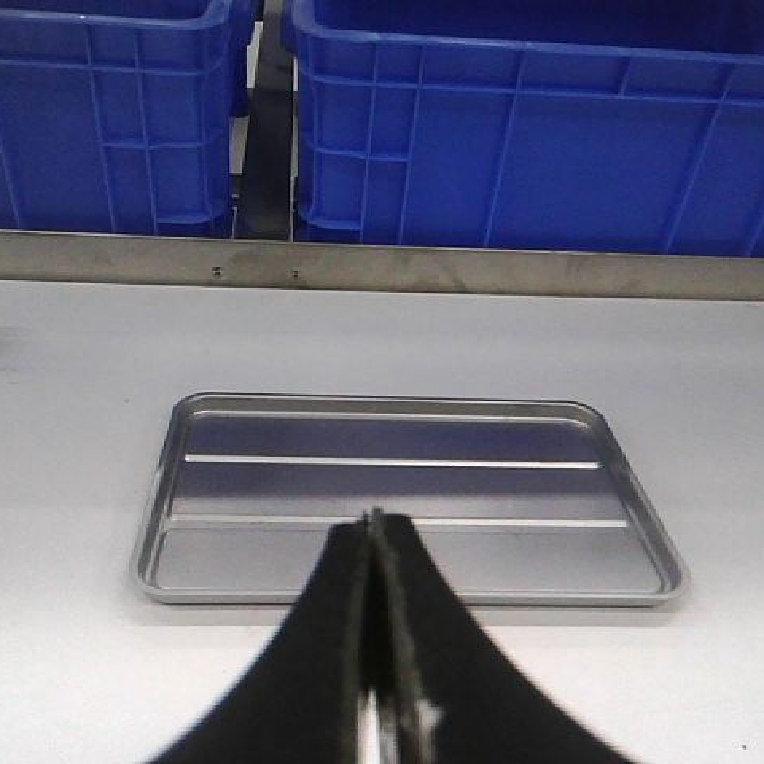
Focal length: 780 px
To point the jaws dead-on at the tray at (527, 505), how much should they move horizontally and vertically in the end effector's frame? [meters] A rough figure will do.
0.08 m to the right; 0.13 m down
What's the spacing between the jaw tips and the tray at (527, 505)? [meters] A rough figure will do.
0.28 m
